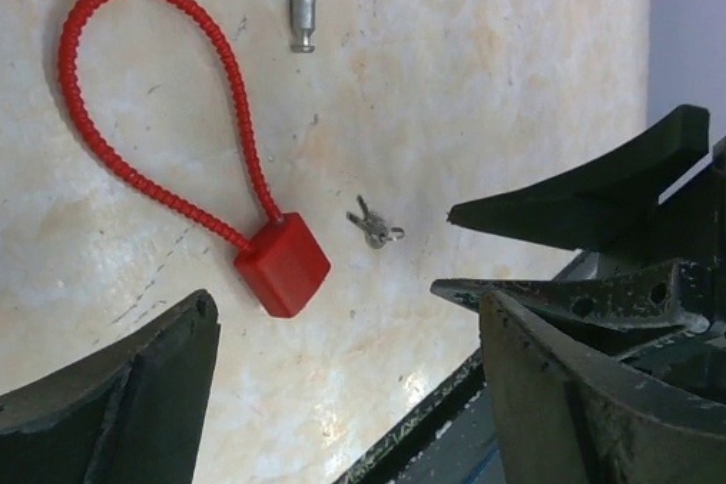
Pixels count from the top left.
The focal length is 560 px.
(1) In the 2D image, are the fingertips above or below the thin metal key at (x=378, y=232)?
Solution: below
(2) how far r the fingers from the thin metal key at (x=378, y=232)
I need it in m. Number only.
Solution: 0.15
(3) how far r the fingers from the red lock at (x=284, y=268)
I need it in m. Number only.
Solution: 0.08
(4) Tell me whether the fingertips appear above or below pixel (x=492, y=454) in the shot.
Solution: above
